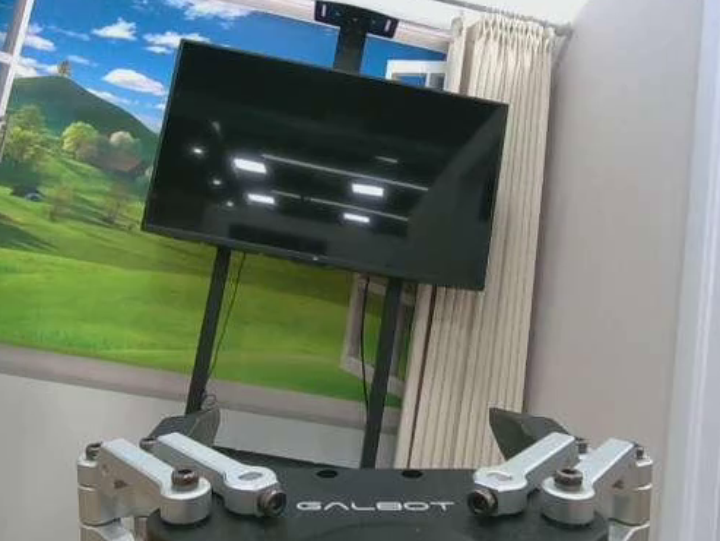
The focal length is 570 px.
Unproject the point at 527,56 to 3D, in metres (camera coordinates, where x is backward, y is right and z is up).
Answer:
(-1.934, 0.550, 0.704)

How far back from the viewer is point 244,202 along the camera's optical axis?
1.564 meters

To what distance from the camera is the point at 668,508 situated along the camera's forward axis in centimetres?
113.6

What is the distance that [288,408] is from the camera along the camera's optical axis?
1746 mm

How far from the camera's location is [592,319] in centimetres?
154.4

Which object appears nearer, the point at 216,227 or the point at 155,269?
the point at 216,227

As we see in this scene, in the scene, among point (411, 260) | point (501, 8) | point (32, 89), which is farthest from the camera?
point (501, 8)

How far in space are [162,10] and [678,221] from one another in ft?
5.373

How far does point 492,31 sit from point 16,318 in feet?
5.753

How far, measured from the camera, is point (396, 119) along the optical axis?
166.7 cm

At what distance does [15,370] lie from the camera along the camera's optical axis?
1621 mm

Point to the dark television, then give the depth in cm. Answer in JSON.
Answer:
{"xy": [319, 184], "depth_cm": 160.4}

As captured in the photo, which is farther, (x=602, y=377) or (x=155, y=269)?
(x=155, y=269)

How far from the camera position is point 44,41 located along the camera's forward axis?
1.776m

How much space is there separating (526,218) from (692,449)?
88.4 centimetres

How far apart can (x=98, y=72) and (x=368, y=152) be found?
92.2 centimetres

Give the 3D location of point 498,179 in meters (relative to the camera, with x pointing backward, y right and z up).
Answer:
(-1.691, 0.399, 0.262)

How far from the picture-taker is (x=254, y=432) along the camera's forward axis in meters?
1.718
